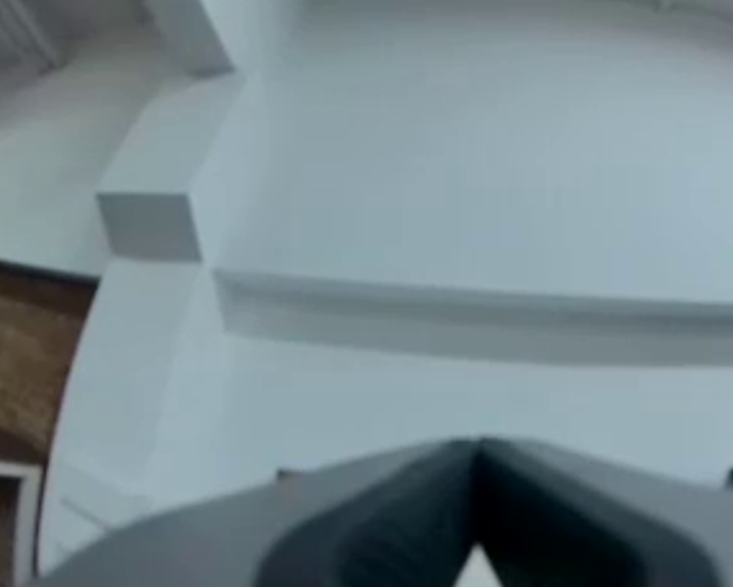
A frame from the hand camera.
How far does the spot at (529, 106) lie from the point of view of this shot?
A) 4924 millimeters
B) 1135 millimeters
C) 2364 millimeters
B

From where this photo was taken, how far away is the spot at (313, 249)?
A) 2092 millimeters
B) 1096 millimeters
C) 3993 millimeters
B

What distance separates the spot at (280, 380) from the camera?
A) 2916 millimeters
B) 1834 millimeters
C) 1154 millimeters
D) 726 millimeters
C

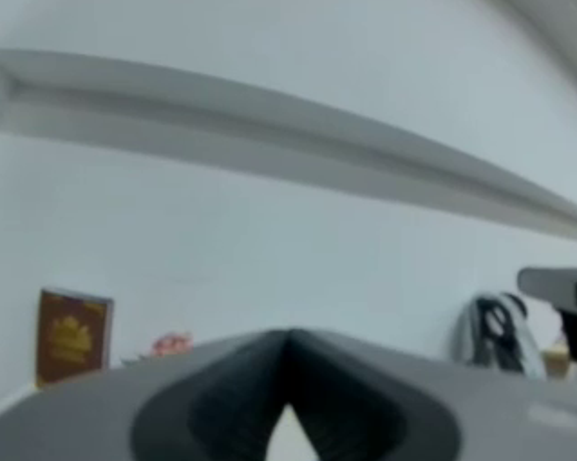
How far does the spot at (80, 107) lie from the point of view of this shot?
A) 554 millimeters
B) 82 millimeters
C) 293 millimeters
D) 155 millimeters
A

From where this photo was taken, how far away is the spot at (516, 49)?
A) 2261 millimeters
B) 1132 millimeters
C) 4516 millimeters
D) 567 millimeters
B

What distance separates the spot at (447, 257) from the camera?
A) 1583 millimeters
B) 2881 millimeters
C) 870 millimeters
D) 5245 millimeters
C

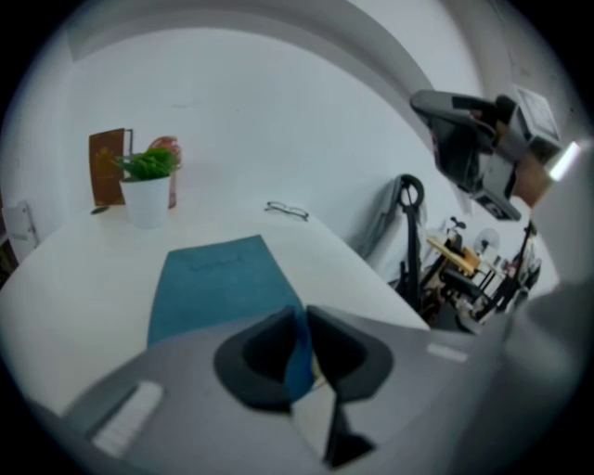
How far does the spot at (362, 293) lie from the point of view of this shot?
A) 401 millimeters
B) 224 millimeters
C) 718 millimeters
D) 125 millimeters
B

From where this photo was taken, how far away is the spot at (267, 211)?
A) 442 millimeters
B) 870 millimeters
A

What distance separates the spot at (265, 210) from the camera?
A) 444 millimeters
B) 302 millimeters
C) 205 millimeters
A

